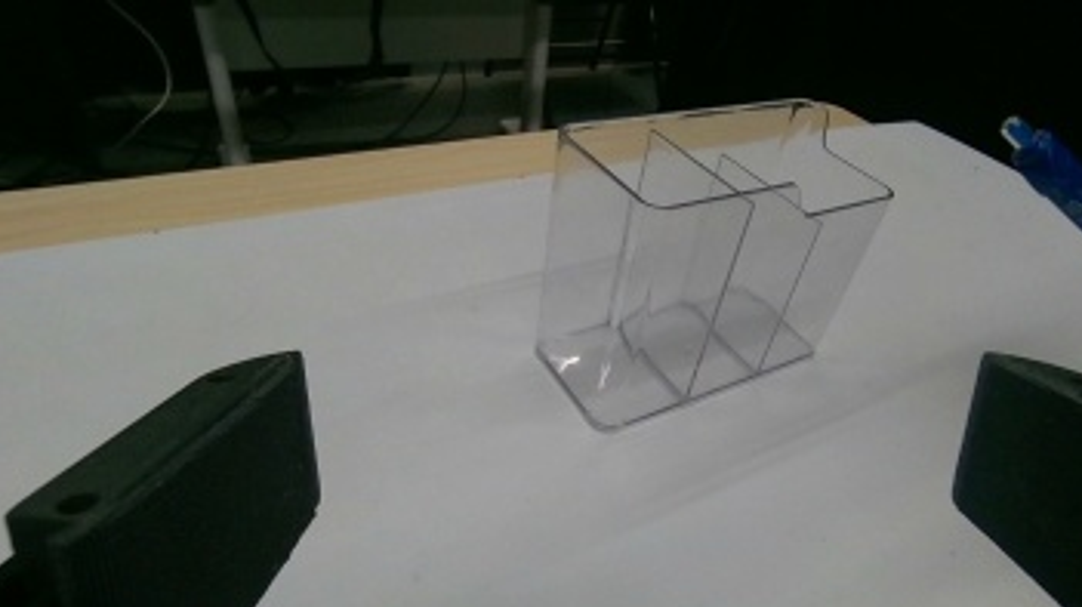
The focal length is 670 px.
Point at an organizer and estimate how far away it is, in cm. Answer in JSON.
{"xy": [716, 217], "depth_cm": 21.4}
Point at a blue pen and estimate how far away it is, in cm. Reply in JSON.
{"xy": [1046, 164], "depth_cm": 20.4}
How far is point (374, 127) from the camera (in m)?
1.796
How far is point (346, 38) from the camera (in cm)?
142.5
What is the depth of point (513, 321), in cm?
31.0
